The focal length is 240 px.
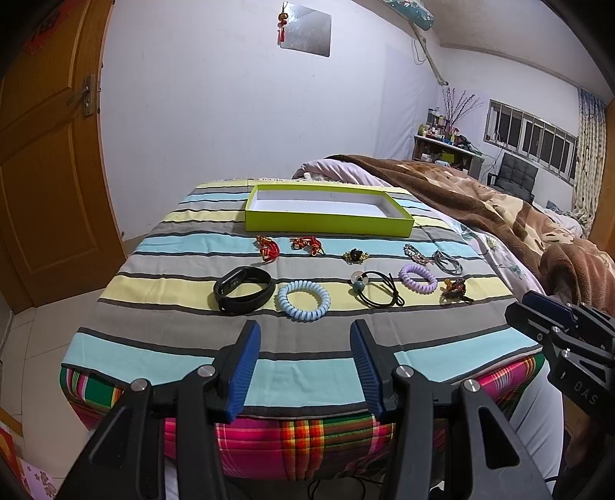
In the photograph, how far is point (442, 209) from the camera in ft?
2.25

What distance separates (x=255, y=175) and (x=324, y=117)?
665 mm

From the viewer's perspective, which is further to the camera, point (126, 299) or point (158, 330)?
point (126, 299)

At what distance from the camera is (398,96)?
168.1 centimetres

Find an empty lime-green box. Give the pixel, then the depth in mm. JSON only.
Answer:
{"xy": [326, 223], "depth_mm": 356}

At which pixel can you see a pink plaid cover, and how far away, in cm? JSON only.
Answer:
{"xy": [308, 430], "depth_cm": 13.5}

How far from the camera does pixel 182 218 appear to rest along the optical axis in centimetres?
38.5

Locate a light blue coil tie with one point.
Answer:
(303,300)

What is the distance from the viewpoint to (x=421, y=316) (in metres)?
0.23

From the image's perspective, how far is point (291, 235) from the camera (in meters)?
0.35

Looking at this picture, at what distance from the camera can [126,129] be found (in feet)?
2.71

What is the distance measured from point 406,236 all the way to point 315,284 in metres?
0.22

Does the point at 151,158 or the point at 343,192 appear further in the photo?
the point at 151,158

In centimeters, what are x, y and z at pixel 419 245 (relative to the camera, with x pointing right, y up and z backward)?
(19.5, 3.1, -36.2)

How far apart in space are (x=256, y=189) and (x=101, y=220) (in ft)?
2.73

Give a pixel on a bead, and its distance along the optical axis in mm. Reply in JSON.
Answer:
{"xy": [376, 288], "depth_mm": 268}

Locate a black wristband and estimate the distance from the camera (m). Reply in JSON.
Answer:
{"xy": [242, 288], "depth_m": 0.253}

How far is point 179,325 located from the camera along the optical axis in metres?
0.20

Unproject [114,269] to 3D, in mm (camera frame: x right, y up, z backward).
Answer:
(-908, -24, -874)

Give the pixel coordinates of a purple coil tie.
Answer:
(417, 277)

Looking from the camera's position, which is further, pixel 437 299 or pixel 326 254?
pixel 326 254

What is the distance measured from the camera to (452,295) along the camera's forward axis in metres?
0.26

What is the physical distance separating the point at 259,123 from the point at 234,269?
132.7 cm
